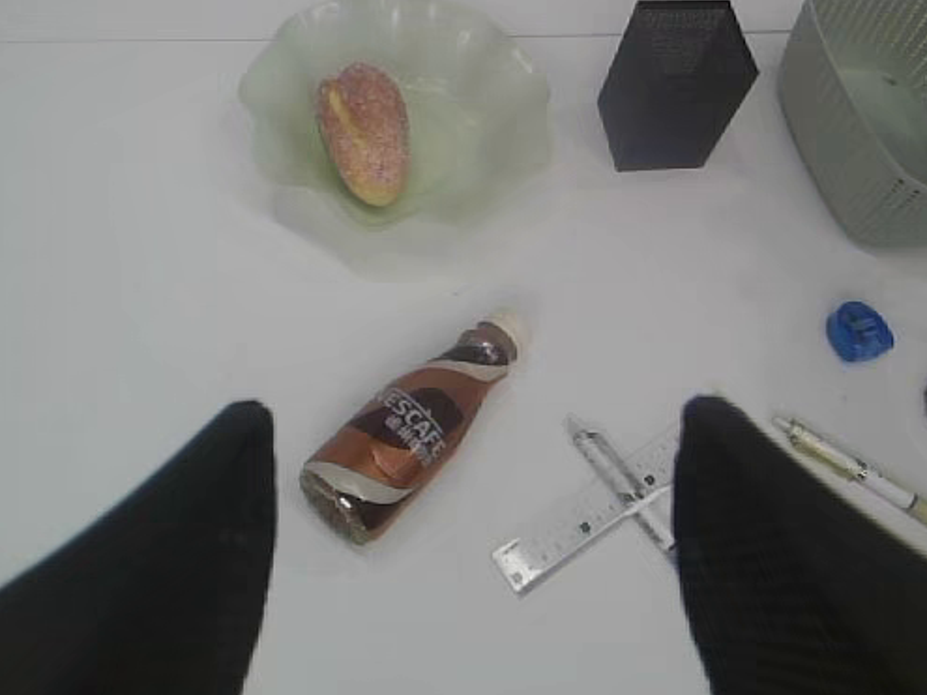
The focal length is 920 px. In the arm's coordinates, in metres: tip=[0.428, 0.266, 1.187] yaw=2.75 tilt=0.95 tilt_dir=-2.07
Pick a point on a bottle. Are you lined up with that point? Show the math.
Bottle: at (418, 428)
Spot straight below the gripper: below the picture
Offset right in the picture ≈ 0.032 m
Offset up in the picture ≈ 0.143 m
Picture right, in the arm's axes = (cos(yaw), sin(yaw)) = (cos(2.75), sin(2.75)) = (-0.924, 0.382)
Picture up, in the arm's axes = (-sin(yaw), cos(yaw)) = (-0.382, -0.924)
Move = offset right × picture right + offset up × picture up = 0.032 × (-0.924, 0.382) + 0.143 × (-0.382, -0.924) = (-0.084, -0.120) m
New position = tip + move = (0.428, 0.266) + (-0.084, -0.120) = (0.344, 0.146) m
Length of the move = √((-0.084)² + (-0.120)²) = 0.146 m
Lined up (within 0.02 m)? 0.146 ≥ 0.02, so no
